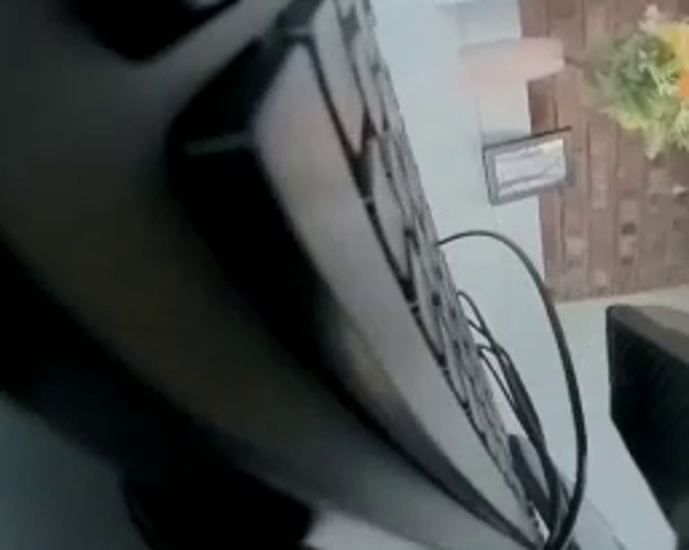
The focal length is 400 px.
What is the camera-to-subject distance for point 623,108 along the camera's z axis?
1.012 feet

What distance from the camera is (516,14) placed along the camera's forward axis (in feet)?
1.36

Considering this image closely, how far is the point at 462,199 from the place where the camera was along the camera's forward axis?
0.42 metres

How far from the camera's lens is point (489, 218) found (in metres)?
0.60

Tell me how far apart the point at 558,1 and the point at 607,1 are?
0.261ft

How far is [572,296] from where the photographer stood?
0.89 m

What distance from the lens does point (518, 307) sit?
813mm

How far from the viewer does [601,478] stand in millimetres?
632

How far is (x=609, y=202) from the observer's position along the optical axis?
0.68 meters

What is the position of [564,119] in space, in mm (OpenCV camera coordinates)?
(366, -248, 582)

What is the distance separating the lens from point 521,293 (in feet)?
2.58

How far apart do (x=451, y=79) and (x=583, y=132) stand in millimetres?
377

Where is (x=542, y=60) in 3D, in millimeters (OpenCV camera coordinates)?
(212, -229, 364)

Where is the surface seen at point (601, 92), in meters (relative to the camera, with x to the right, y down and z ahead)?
(0.262, -0.176, 0.330)
